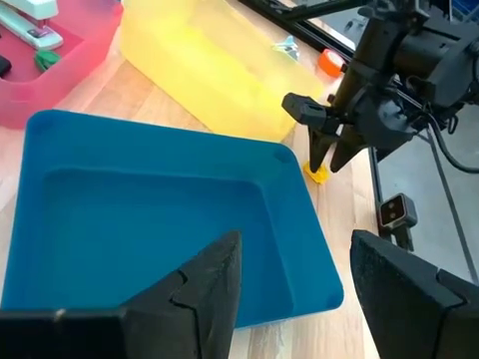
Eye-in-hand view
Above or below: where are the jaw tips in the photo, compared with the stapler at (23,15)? Below.
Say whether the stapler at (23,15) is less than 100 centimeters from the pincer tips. Yes.
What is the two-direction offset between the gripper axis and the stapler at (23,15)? 27.8 centimeters to the left, then 10.9 centimeters up.
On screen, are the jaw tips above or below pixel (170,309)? Above.
